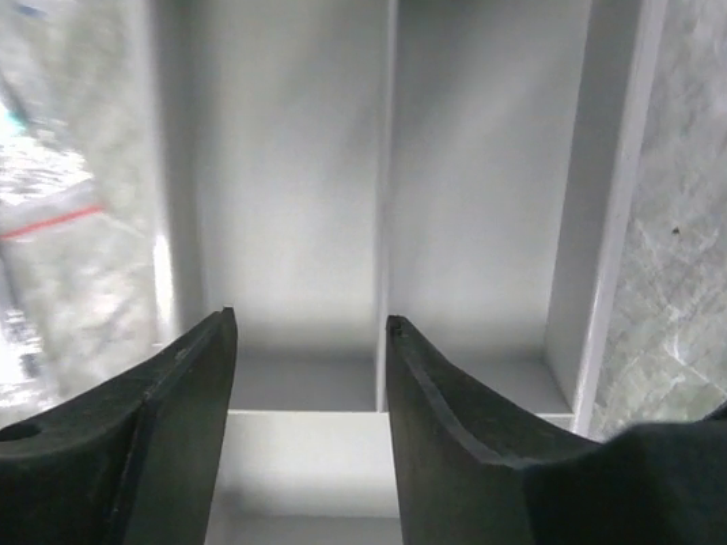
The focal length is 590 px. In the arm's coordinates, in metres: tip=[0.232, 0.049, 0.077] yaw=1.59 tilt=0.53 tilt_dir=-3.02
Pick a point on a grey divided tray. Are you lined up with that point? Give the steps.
Grey divided tray: at (360, 223)
Going straight down, the gripper lands at: (327, 239)
Gap right in the picture ≈ 0.012 m
Gap up in the picture ≈ 0.007 m
Picture right, in the arm's axes = (cos(yaw), sin(yaw)) = (cos(1.59), sin(1.59)) = (-0.019, 1.000)
Picture up, in the arm's axes = (-sin(yaw), cos(yaw)) = (-1.000, -0.019)
Move = gap right * picture right + gap up * picture up = 0.012 * (-0.019, 1.000) + 0.007 * (-1.000, -0.019) = (-0.007, 0.012) m
New position = tip + move = (0.232, 0.049) + (-0.007, 0.012) = (0.225, 0.061) m
Length of the move = sqrt((-0.007)^2 + 0.012^2) = 0.014 m
Lined up (within 0.02 m)? 0.014 < 0.02, so yes
